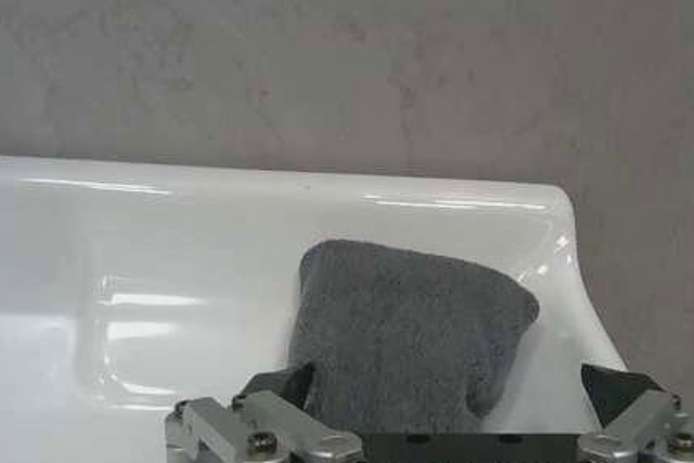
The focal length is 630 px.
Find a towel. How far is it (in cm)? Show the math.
Position in the image: (407, 331)
Edge pixels: (295, 325), (513, 366)
Size in pixels = sqrt((513 - 295)^2 + (366 - 325)^2) = 222 px
Actual size ≈ 8.4 cm
Distance from the camera = focal length * actual size / size in pixels = 630 * 8.4 / 222 = 23.8 cm
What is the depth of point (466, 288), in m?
0.247
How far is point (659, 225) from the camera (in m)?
0.351
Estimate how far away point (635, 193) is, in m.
0.338
